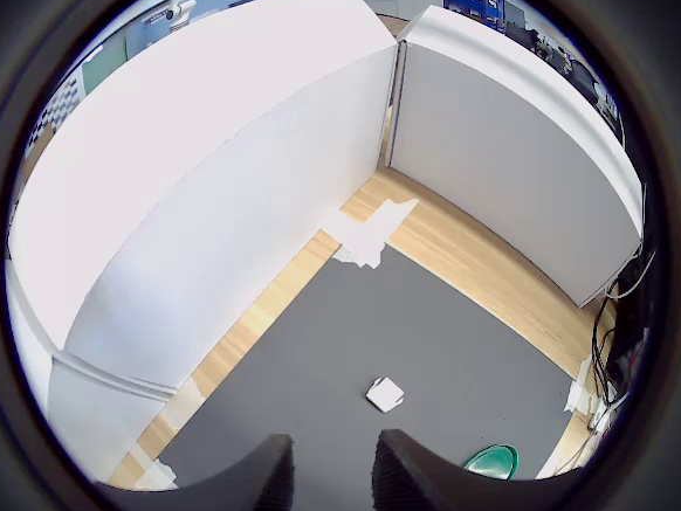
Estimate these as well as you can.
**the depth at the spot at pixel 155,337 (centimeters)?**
approximately 19.0 centimeters

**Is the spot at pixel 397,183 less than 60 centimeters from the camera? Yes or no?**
yes

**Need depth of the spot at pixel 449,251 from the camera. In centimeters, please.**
approximately 34.1 centimeters

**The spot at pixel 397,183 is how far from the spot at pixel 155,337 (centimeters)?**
approximately 31.4 centimeters

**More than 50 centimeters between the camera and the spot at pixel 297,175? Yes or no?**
no

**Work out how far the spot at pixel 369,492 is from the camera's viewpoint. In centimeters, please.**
approximately 21.3 centimeters

